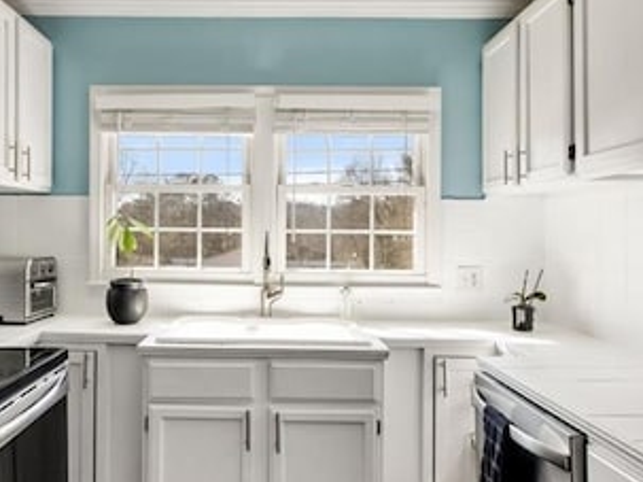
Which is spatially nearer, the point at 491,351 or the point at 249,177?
the point at 491,351

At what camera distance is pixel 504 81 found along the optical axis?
2928 millimetres

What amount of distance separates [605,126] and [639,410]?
882 mm

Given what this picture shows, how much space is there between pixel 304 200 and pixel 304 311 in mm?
548

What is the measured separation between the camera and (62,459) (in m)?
2.09

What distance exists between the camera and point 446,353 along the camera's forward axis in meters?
2.64

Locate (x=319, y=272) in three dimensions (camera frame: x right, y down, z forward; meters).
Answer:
(-0.02, 0.15, 3.19)

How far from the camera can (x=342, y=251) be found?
326cm

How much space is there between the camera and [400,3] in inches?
121

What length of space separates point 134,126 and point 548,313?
2.16 meters

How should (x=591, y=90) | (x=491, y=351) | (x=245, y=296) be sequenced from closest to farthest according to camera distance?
(x=591, y=90), (x=491, y=351), (x=245, y=296)

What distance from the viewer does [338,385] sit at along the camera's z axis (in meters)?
2.40

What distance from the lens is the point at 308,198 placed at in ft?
10.6

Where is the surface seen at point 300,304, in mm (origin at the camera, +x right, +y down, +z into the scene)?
(-115, 306, 3147)

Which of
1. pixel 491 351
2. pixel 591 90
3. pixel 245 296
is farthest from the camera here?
pixel 245 296

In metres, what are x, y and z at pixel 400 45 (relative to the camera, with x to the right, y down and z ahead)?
(0.37, -0.95, 3.17)

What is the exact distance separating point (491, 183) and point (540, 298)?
56 cm

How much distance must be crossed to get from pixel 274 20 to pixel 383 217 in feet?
3.61

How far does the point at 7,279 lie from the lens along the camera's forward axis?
2.66m

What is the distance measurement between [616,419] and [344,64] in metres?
2.11

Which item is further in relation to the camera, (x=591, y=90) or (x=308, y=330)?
(x=308, y=330)

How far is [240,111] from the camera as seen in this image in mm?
3124

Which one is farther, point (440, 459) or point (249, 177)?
point (249, 177)
